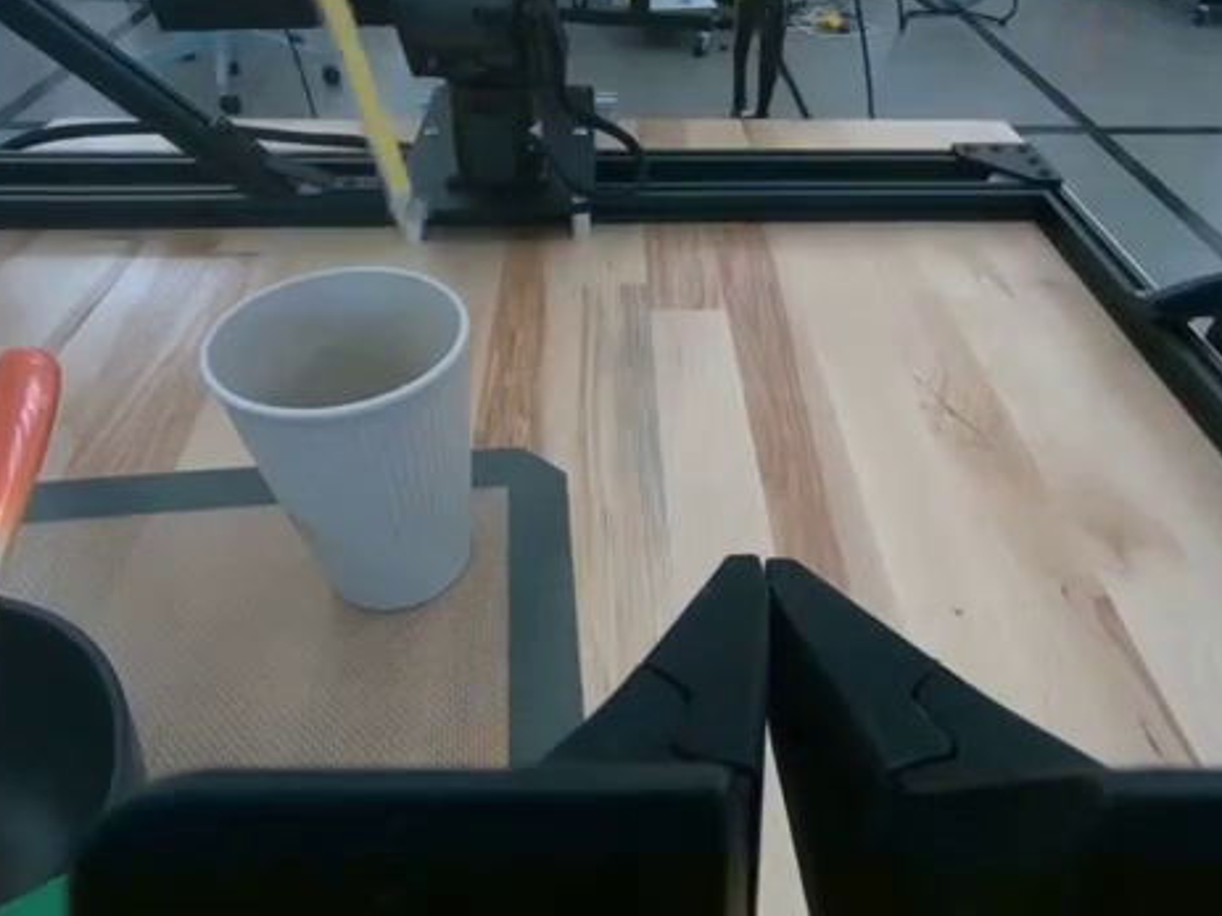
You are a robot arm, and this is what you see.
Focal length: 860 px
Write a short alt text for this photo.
A robot gripper's dark fingers reach over a wooden table with a cup and a mat on it.
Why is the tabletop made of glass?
The tabletop isn't glass; it's made of wooden planks in light and brown tones.
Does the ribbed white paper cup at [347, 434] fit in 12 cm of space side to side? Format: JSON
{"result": true}
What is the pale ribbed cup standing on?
It is standing on a tan mat with a grey-green border.
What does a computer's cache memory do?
It keeps recently or often used data close to the processor so it can be reached faster.
